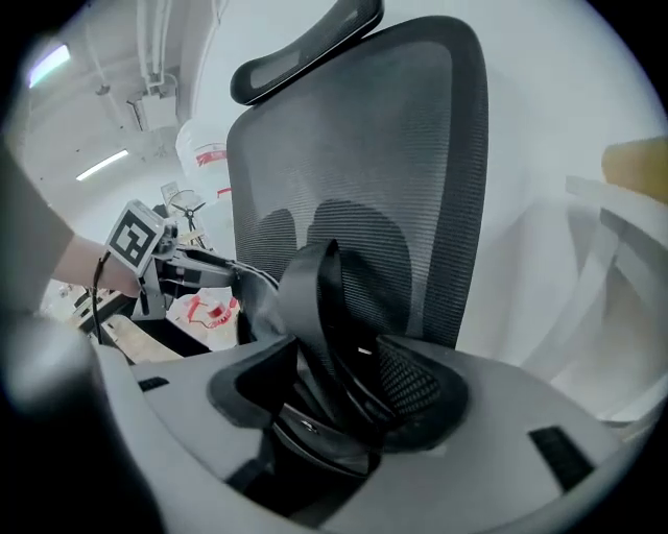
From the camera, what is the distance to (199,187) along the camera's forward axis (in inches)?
26.93

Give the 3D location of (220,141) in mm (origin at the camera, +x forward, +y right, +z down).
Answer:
(654, -656, -692)

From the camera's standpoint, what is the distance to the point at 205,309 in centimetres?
45.1

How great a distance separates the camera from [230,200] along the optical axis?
0.755 metres

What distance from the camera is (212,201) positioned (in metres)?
0.711

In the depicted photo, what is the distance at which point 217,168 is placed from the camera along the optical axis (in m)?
0.687

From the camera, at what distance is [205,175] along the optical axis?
65.8cm

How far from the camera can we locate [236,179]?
334mm

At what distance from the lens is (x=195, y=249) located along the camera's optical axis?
8.85 inches

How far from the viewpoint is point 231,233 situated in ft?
2.620

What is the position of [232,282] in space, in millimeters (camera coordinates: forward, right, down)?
(234, -170, 35)
